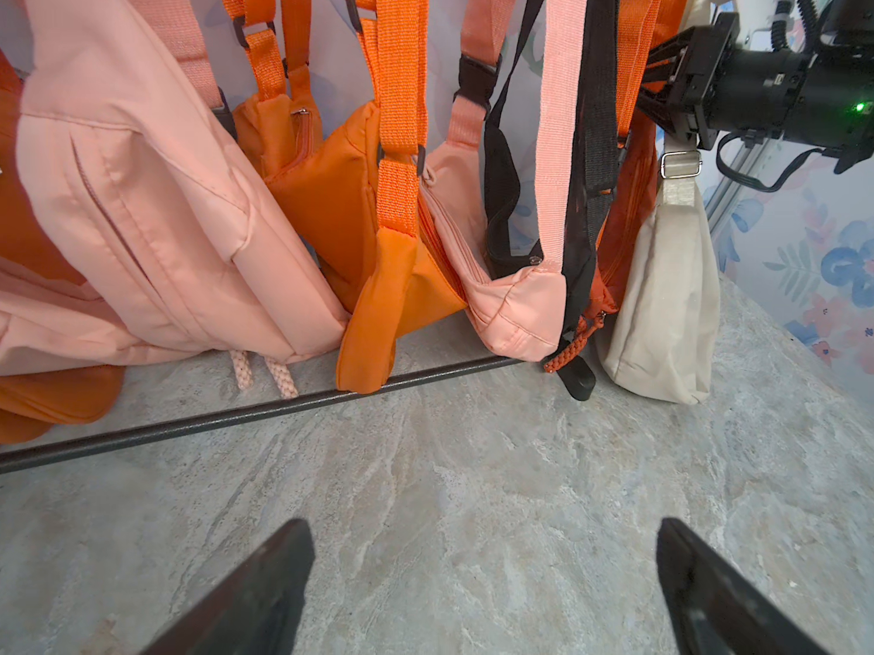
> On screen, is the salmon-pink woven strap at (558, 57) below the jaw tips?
No.
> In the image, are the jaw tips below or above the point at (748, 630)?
In the image, the jaw tips are above the point at (748, 630).
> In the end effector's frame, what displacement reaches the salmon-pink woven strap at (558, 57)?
Shift 43 millimetres right, 108 millimetres up and 207 millimetres forward.
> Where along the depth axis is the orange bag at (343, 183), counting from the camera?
Around 240 millimetres.
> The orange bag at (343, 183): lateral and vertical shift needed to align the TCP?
Translate 87 millimetres left and 45 millimetres up.
